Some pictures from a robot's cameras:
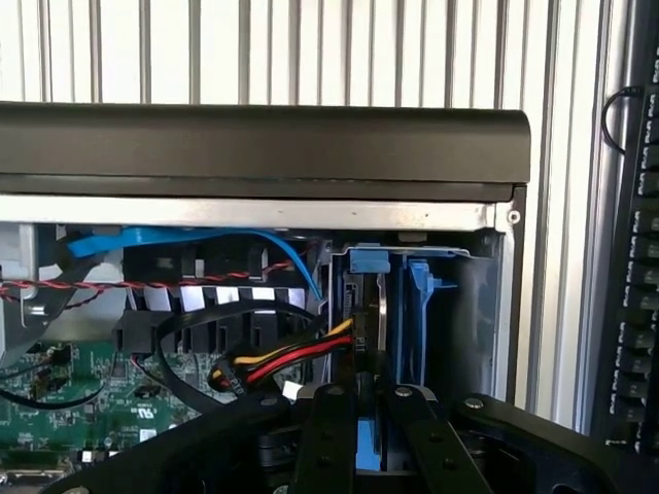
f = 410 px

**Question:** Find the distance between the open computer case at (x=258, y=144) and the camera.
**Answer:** 6.0 inches

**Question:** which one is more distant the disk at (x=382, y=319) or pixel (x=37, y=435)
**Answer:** pixel (x=37, y=435)

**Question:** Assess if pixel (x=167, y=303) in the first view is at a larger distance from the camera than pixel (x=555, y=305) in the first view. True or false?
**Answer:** false

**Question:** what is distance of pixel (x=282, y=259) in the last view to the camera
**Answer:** 8.7 inches

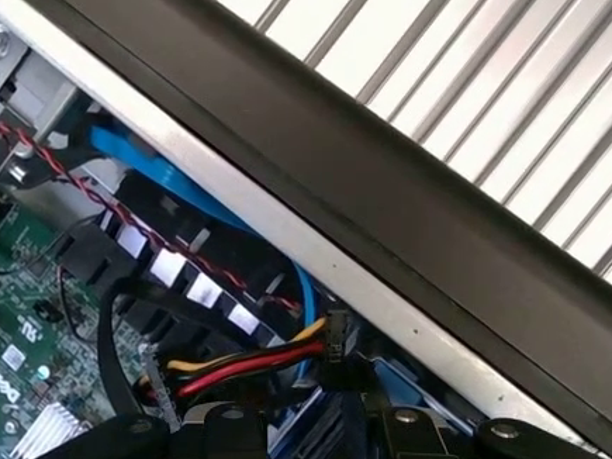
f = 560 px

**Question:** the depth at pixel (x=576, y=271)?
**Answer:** 6.2 inches

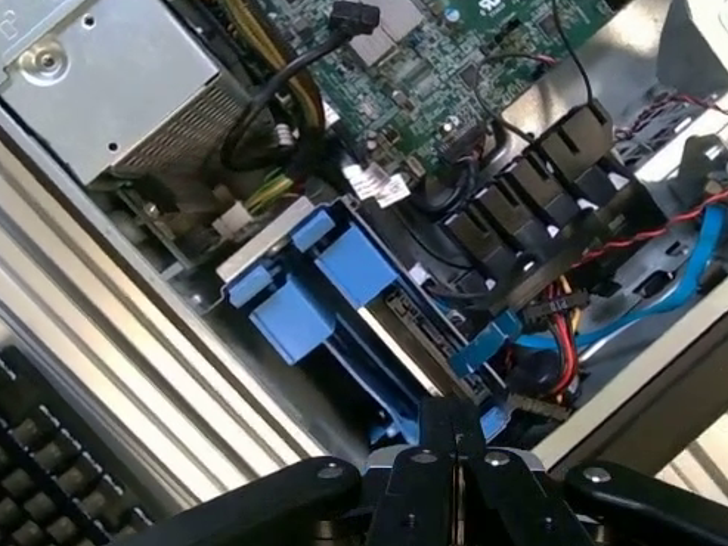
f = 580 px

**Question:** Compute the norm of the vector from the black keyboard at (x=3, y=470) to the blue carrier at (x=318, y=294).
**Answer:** 9.9 inches

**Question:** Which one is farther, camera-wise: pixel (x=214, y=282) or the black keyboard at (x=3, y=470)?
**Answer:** the black keyboard at (x=3, y=470)

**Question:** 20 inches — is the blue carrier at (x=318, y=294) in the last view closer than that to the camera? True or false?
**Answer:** true

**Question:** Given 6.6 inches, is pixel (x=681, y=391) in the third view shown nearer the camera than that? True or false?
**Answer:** false

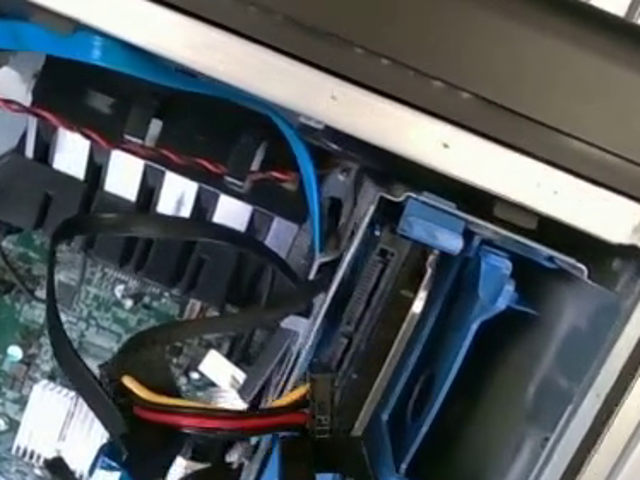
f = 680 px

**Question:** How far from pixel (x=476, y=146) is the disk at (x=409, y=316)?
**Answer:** 2.0 inches

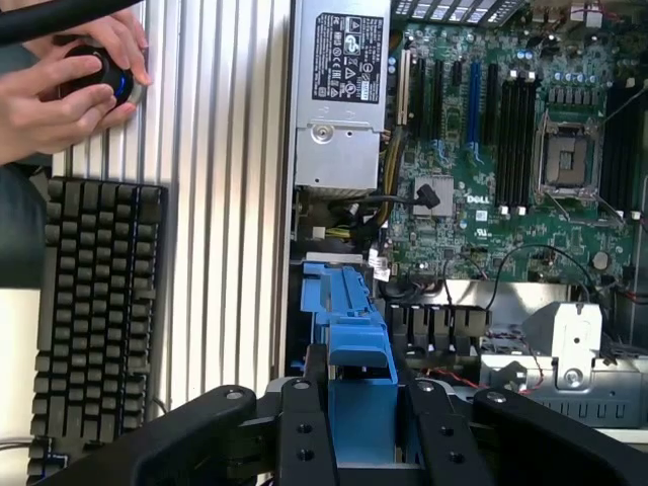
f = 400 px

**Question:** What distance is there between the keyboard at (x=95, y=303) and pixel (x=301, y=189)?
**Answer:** 10.9 inches

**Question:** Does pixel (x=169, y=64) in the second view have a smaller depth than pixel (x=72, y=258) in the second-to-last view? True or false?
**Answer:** true

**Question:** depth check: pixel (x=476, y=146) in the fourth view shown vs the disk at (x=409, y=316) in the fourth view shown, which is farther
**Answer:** the disk at (x=409, y=316) in the fourth view shown

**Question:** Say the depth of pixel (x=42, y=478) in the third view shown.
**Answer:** 14.3 inches

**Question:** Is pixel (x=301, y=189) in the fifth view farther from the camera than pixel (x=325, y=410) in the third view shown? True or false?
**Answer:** true

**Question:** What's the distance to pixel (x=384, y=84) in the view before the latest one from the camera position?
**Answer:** 6.2 inches

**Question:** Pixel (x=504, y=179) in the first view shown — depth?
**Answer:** 5.9 inches

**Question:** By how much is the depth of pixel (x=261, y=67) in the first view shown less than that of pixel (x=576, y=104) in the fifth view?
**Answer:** 5.4 inches

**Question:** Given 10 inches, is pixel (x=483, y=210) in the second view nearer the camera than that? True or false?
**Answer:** true

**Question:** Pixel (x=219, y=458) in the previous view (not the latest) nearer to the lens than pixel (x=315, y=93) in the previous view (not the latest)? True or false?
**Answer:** false

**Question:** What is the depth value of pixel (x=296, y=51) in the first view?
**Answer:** 12.5 inches

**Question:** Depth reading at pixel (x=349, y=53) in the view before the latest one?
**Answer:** 6.2 inches

